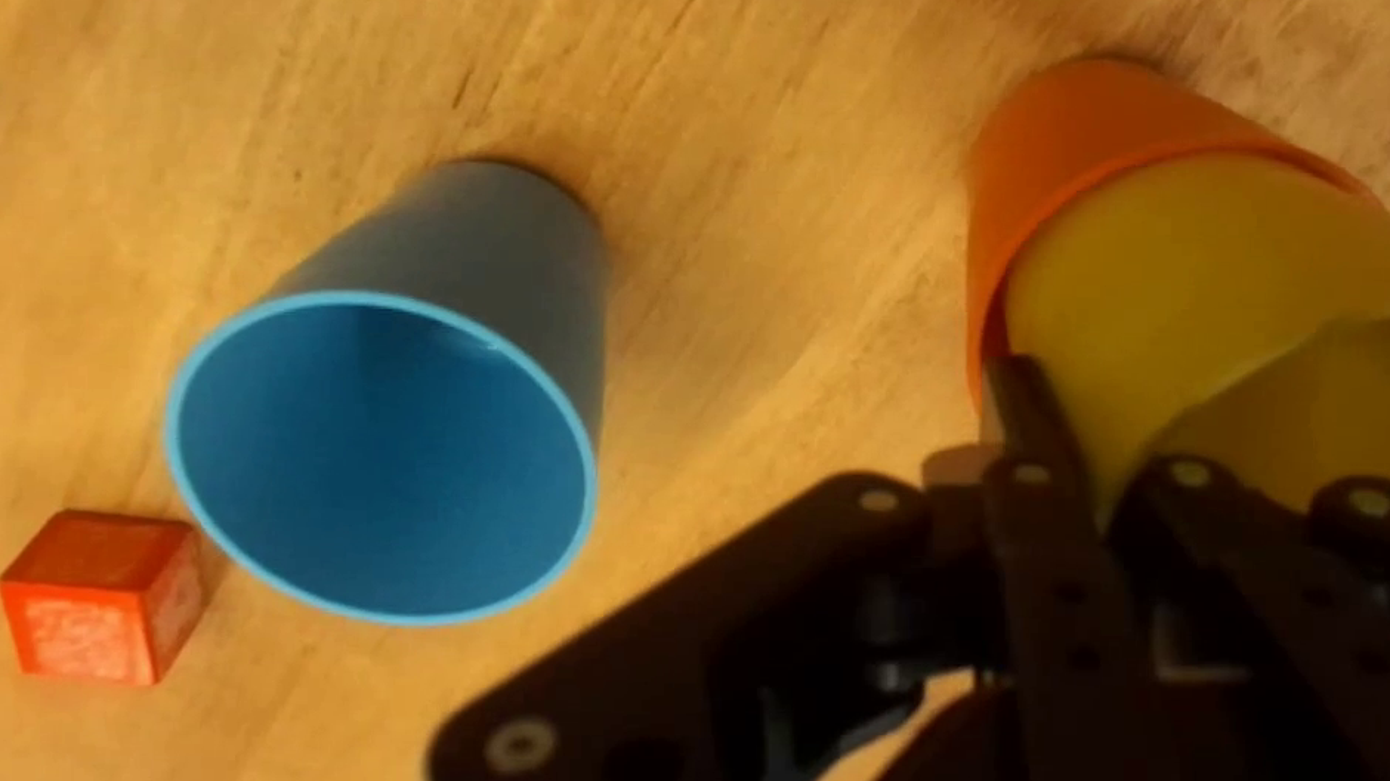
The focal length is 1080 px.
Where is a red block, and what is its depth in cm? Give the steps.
Position in the image: (101, 602)
Endpoints: (96, 682), (109, 513)
Size in pixels = sqrt((109 - 96)**2 + (682 - 513)**2) = 169 px
True size ~ 4.6 cm
Distance from the camera = focal length * true size / size in pixels = 1080 * 4.6 / 169 = 29.4 cm
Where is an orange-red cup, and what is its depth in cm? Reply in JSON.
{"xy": [1075, 129], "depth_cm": 20.7}
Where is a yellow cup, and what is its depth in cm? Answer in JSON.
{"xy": [1208, 266], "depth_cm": 14.9}
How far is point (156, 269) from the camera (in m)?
0.27
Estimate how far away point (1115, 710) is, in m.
0.08
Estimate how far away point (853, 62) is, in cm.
24.9
